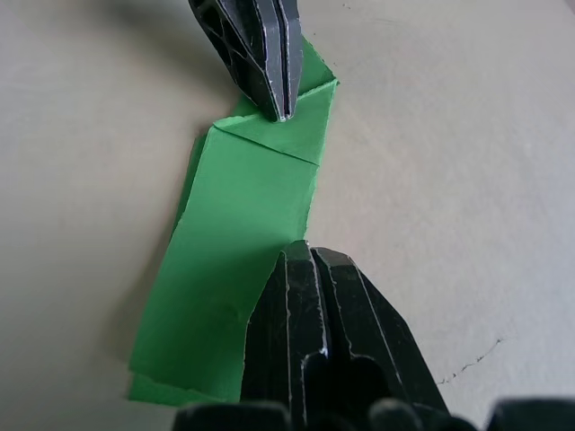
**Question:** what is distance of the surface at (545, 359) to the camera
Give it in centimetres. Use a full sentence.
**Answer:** The photo places the surface at (545, 359) at a depth of 10cm.

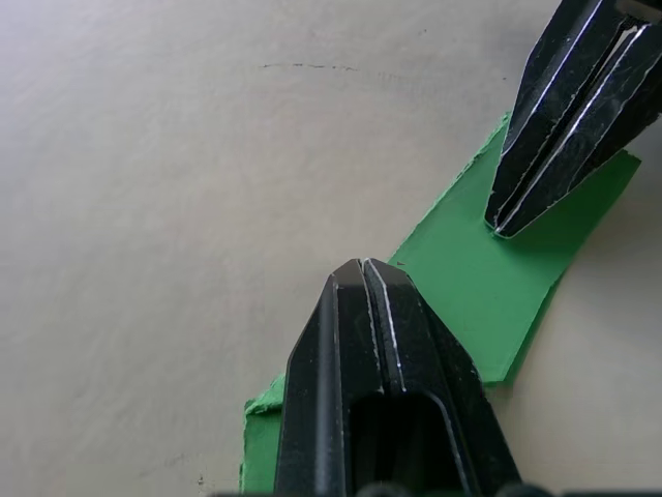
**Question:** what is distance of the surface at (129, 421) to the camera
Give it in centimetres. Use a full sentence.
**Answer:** The photo places the surface at (129, 421) at a depth of 9cm.

